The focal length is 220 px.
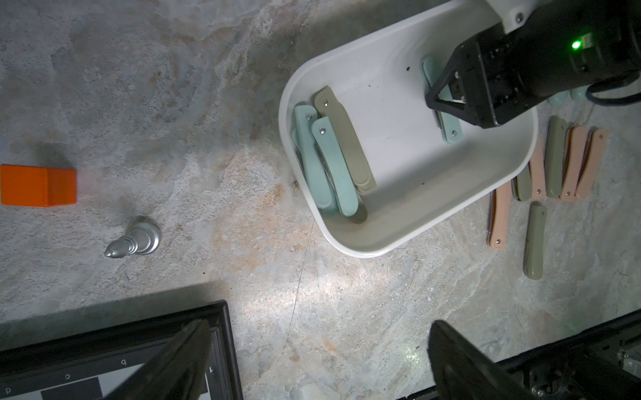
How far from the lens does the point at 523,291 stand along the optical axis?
325 millimetres

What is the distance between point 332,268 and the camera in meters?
0.26

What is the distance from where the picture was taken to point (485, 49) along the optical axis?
0.569 ft

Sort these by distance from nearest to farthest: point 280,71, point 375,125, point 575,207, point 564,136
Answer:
point 280,71 < point 375,125 < point 564,136 < point 575,207

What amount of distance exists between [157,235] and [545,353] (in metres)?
0.55

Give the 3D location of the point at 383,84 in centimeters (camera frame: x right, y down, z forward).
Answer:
(7.5, -12.5, 25.1)

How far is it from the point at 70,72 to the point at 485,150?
1.375 feet

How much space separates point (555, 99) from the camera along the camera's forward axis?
0.985 feet

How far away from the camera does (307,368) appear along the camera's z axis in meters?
0.27

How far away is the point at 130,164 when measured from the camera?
20.9cm

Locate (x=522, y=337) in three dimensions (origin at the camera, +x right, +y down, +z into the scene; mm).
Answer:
(306, 186, 333)

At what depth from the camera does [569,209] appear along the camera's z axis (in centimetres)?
32.9

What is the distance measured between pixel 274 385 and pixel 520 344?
14.19 inches

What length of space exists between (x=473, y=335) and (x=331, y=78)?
36.4cm

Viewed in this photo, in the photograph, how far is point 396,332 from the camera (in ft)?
0.94

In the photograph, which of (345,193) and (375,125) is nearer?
(345,193)

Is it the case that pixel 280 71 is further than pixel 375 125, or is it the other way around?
pixel 375 125
